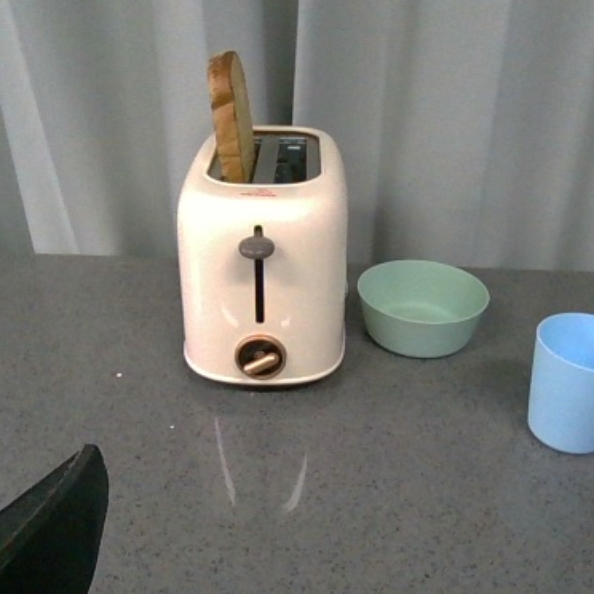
Question: how far till the fingertips are even with the cup located at 586,382
No need to be exact. Reply in plain English.
Answer: 0.28 m from the fingertips.

Question: Left or right of the gripper: the cup located at 586,382? Reply in plain English.
Answer: That's right.

